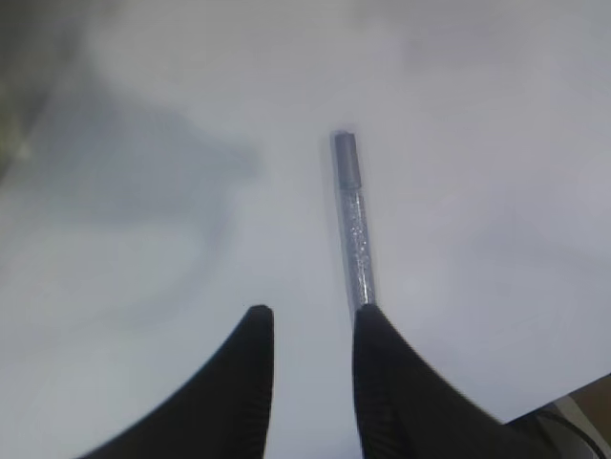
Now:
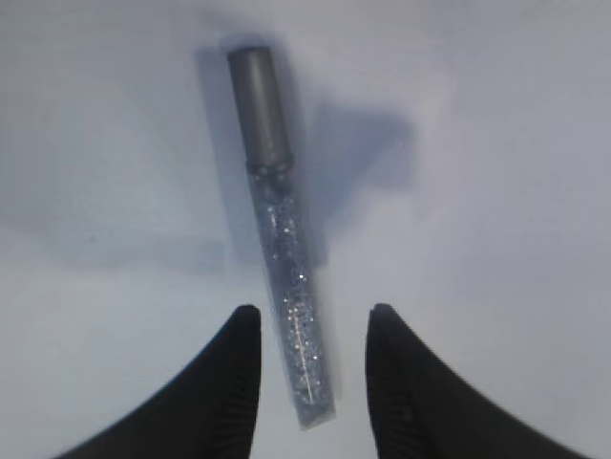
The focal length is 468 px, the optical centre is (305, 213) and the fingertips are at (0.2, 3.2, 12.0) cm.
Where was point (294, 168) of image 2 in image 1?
[361, 187]
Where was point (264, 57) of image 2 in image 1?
[353, 136]
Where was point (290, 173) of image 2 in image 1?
[360, 190]
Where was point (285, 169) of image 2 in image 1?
[358, 187]
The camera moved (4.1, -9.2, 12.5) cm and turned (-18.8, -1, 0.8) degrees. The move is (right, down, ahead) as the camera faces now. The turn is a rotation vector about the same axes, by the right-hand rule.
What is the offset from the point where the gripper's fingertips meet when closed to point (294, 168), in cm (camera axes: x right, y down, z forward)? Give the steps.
Same point in image 1: (361, 187)
Lens distortion: small
Without the rotation = (361, 187) rotated by (18.8, 1, -0.8) degrees = (372, 23)
Parallax in y = 23 − 168 = -145 px
Pixels from centre = 23 − 213 = -190 px
Depth = (focal length × move down − pixels from centre × move ahead) ÷ parallax = (468 × (-9.2) − (-190) × 12.5) ÷ (-145) = (-4305.6 − (-2375)) ÷ (-145) = -1930.6 ÷ (-145) = 13.3 cm
Right of the camera = (x − centre x) × depth ÷ focal length = (294 − 305) × 13.3 ÷ 468 = -0.3 cm
Down from the camera = (y − centre y) × depth ÷ focal length = (168 − 213) × 13.3 ÷ 468 = -1.3 cm
Offset = (right, down, depth) − fingertips = (-0.3, -1.3, 13.3) − (0.2, 3.2, 12.0) = (-0.5, -4.5, 1.3) cm
If I closed now, would that point be between the fingertips? no
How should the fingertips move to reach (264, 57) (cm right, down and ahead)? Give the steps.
Same point in image 1: (353, 136)
Lens distortion: small
Without the rotation = (353, 136) rotated by (18.8, 1, -0.8) degrees = (365, -39)
Parallax in x = 365 − 264 = 101 px
Pixels from centre = 365 − 305 = 60 px
Depth = (focal length × move right − pixels from centre × move ahead) ÷ parallax = (468 × 4.1 − 60 × 12.5) ÷ 101 = (1918.8 − 750) ÷ 101 = 1168.8 ÷ 101 = 11.6 cm
Right of the camera = (x − centre x) × depth ÷ focal length = (264 − 305) × 11.6 ÷ 468 = -1.0 cm
Down from the camera = (y − centre y) × depth ÷ focal length = (57 − 213) × 11.6 ÷ 468 = -3.9 cm
Offset = (right, down, depth) − fingertips = (-1.0, -3.9, 11.6) − (0.2, 3.2, 12.0) = (-1.2, -7.1, -0.4) cm
If I closed now, would that point be between the fingertips? no
